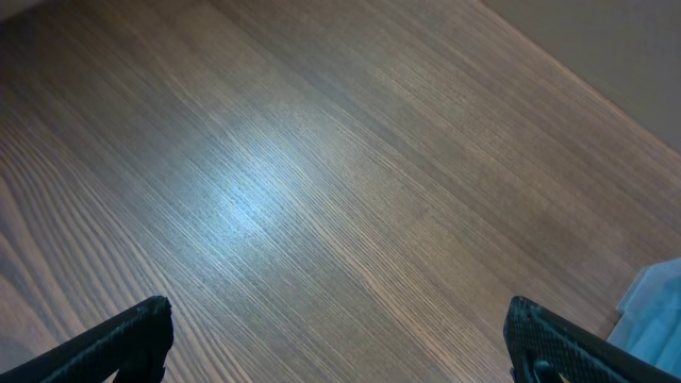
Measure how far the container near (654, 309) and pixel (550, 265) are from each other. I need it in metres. It comes to 0.086 metres.
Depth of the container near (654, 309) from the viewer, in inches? I'd estimate 12.1 inches.
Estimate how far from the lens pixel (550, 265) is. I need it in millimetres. It's roughly 344 millimetres from the lens.
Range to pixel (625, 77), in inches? 15.6 inches, roughly.
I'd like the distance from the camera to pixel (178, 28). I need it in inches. It's roughly 15.7 inches from the lens.
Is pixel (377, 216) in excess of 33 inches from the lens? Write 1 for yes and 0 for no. 0
